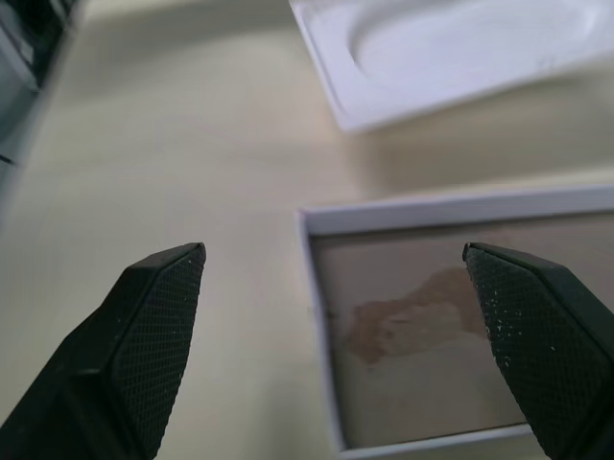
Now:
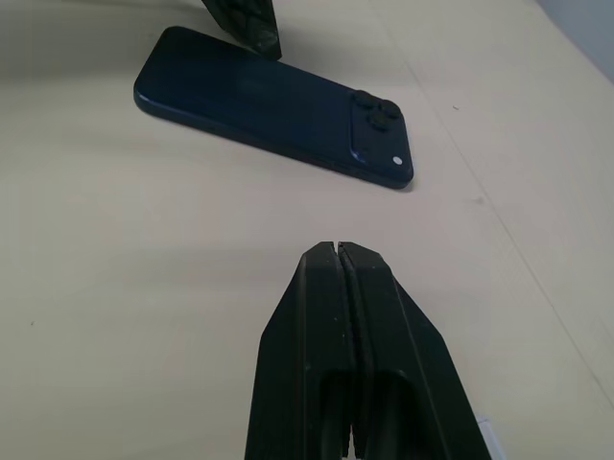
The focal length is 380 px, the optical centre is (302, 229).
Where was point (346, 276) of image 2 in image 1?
on the gripper
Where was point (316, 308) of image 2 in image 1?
on the gripper
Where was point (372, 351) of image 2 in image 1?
on the gripper
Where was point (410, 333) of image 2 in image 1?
on the gripper
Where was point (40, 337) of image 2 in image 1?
[275, 119]
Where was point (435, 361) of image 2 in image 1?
on the gripper
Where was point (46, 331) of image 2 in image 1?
[277, 117]
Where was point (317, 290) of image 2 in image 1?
on the gripper
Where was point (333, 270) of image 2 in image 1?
on the gripper
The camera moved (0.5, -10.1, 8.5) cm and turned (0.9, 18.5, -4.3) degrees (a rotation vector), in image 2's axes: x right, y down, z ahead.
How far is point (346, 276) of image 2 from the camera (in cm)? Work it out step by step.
Same point in image 1: it moves with the camera, so can't triangulate
Depth ≈ 7.5 cm
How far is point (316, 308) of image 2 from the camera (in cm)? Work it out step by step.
Same point in image 1: it moves with the camera, so can't triangulate
Depth ≈ 6.7 cm
